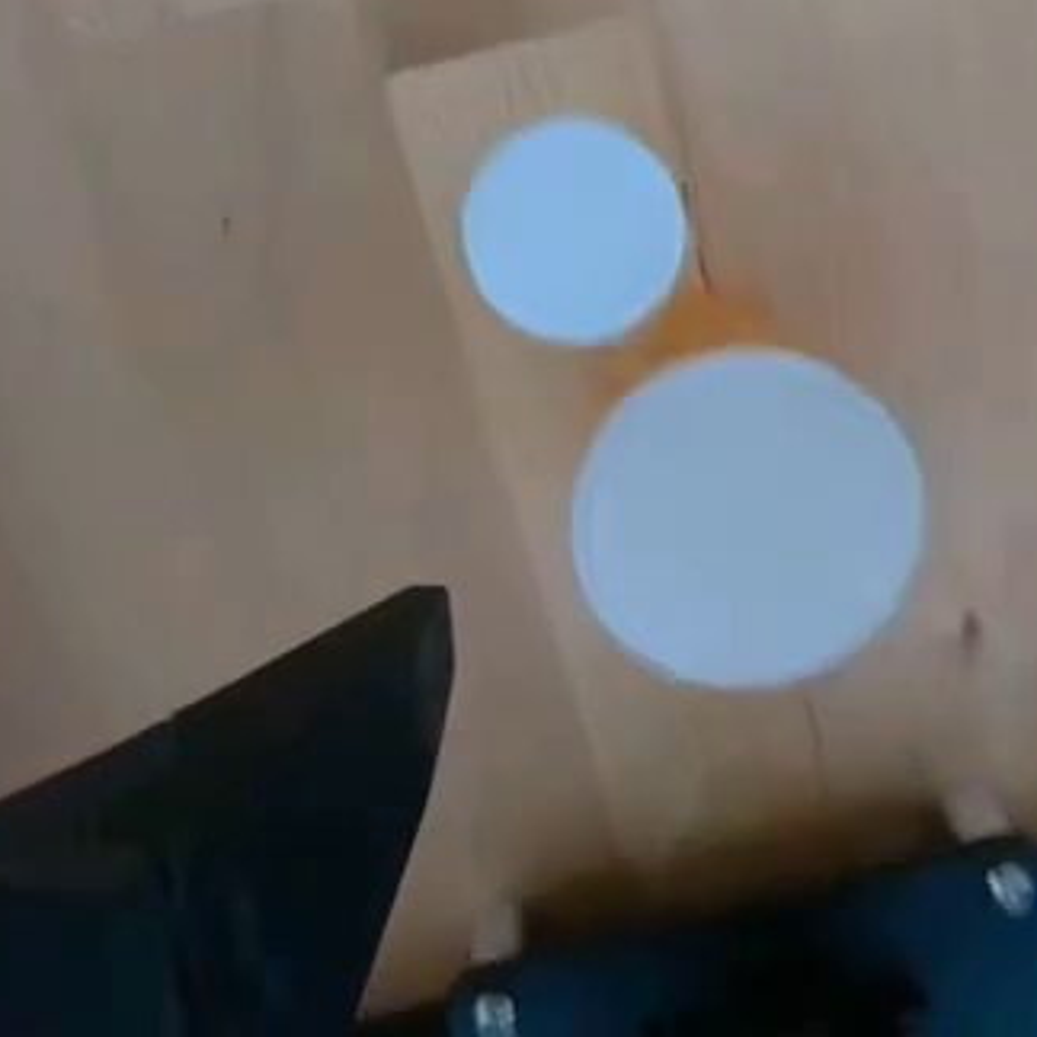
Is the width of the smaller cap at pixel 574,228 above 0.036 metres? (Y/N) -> N
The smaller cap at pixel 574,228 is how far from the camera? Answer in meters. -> 0.121 metres
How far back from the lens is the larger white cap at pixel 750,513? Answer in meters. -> 0.130 metres
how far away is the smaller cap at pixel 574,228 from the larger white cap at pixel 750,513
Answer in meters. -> 0.041 metres
